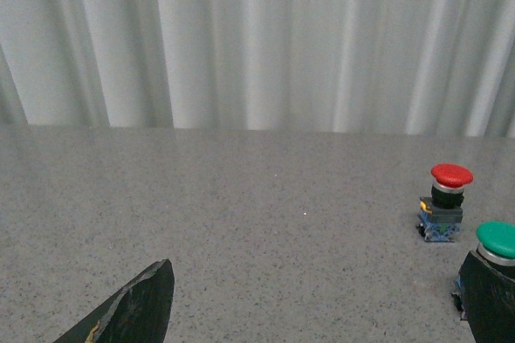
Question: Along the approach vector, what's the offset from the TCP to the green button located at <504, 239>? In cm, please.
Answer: The remaining forward travel before the fingers are even with the green button located at <504, 239> is 12.0 centimeters.

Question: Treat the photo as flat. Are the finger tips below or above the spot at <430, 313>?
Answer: In the photo, the finger tips are above the spot at <430, 313>.

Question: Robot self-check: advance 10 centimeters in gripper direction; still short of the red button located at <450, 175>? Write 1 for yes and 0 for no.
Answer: 1

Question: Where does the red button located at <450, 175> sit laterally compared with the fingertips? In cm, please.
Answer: To line the gripper up with the red button located at <450, 175>, it needs to move 15.6 centimeters to the right.

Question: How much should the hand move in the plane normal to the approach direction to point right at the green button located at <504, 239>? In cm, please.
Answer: The alignment correction needed for the green button located at <504, 239> in the end effector's frame is 15.3 centimeters to the right and 8.2 centimeters down.

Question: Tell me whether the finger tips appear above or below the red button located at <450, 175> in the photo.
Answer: In the photo, the finger tips are below the red button located at <450, 175>.

